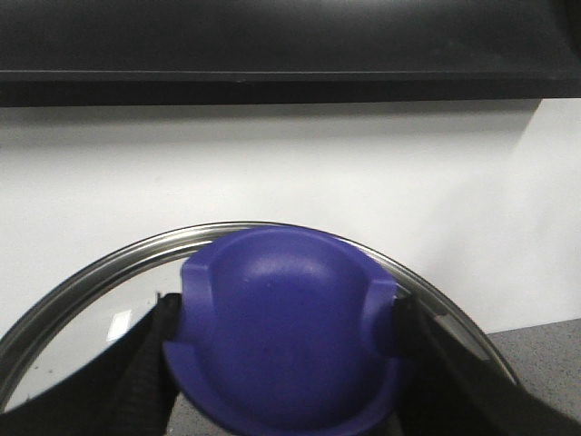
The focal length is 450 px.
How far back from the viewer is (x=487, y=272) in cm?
51.1

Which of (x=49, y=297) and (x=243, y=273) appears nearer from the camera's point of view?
(x=243, y=273)

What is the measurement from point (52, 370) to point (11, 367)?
0.038 feet

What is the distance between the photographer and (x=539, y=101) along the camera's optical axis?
1.453 ft

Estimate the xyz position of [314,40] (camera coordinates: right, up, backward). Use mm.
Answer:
(17, 114, -321)

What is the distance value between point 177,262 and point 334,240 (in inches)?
3.11

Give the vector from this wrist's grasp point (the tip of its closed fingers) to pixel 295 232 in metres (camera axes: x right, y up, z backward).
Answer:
(0.002, 0.024, -0.007)

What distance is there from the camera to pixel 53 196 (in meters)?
0.352

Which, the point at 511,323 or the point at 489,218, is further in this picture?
the point at 511,323

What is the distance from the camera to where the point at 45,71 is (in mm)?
274

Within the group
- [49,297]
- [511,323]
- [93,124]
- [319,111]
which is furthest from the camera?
[511,323]

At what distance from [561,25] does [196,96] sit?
30.6 centimetres

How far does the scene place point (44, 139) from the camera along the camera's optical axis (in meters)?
0.337

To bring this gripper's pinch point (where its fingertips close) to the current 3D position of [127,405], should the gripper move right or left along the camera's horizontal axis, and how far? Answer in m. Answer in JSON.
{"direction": "left", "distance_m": 0.024}

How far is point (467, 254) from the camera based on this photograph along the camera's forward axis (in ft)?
1.614

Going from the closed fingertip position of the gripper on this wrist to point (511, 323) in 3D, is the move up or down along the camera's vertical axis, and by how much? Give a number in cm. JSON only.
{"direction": "down", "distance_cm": 12.0}

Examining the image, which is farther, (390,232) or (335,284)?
(390,232)

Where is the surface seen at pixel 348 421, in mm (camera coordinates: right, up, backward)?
(11, -43, -87)

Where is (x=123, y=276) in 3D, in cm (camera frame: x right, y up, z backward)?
(-6.2, -2.8, -16.7)

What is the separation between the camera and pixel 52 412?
0.064m

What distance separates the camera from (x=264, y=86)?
0.307 m

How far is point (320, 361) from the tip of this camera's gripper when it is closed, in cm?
1.5

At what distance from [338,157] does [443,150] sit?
0.108 meters

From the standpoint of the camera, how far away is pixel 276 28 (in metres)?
0.315

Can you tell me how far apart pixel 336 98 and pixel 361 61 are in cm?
3.3

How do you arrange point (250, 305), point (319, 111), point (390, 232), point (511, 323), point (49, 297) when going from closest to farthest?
point (250, 305)
point (49, 297)
point (319, 111)
point (390, 232)
point (511, 323)

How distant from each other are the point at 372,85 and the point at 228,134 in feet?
0.409
